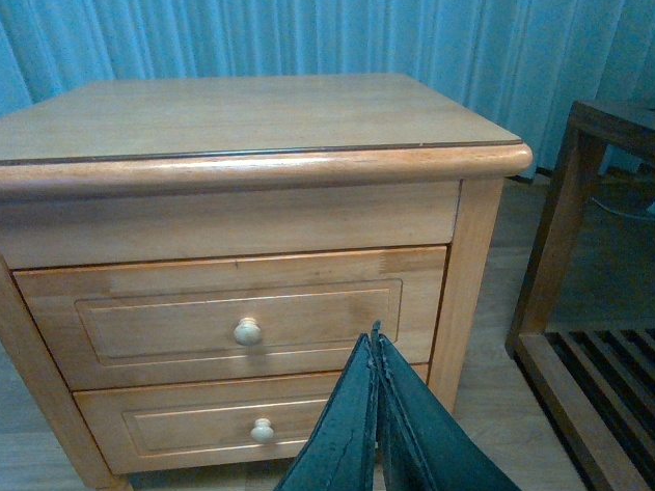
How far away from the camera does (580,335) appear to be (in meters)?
0.760

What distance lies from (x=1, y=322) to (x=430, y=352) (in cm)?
40.5

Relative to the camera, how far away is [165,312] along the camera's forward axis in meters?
0.372

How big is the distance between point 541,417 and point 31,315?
722 mm

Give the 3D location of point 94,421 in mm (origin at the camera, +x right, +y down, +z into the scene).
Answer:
(-250, 190, 439)

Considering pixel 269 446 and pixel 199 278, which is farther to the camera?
pixel 269 446

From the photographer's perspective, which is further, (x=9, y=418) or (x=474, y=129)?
(x=9, y=418)

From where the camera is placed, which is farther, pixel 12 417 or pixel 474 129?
pixel 12 417

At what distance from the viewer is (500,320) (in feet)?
2.875

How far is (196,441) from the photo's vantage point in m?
0.475

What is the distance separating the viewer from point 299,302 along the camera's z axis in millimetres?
380

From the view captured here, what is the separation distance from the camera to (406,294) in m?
0.390

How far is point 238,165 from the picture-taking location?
0.298 m

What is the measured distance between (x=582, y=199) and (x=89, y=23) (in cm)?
136.3

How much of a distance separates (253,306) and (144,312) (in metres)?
0.097

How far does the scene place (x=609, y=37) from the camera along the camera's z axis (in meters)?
1.311

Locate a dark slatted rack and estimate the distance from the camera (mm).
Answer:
(588, 341), 747 mm

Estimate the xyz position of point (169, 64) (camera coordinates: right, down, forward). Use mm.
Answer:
(-491, -563, 1287)
